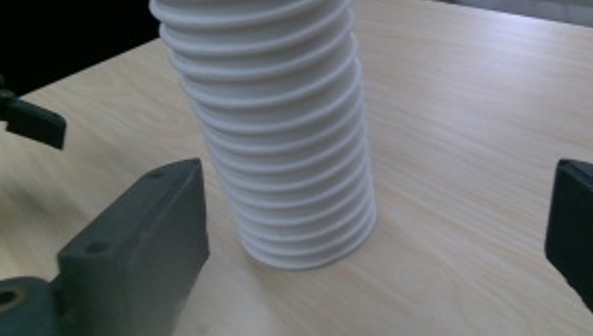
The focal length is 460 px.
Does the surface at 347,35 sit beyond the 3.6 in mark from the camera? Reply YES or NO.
YES.

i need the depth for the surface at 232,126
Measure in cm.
21.0 cm.

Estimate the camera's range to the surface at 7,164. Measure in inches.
16.4 in.

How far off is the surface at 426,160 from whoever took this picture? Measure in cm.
31.6 cm.

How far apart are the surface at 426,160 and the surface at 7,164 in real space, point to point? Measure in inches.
13.8 in.

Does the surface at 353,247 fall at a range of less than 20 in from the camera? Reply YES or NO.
YES.

